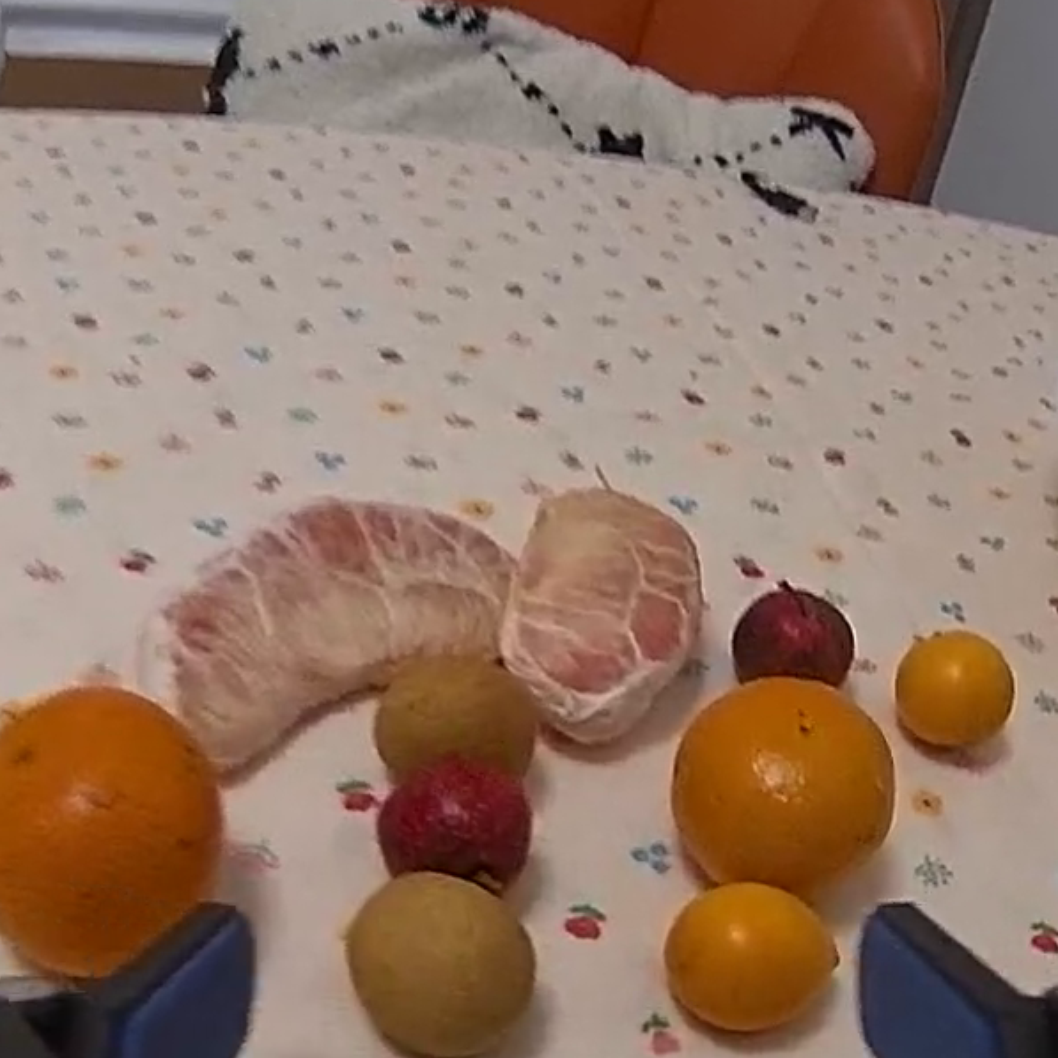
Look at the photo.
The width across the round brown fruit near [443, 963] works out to 2.8 centimeters.
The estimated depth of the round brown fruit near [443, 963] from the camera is 18.1 centimeters.
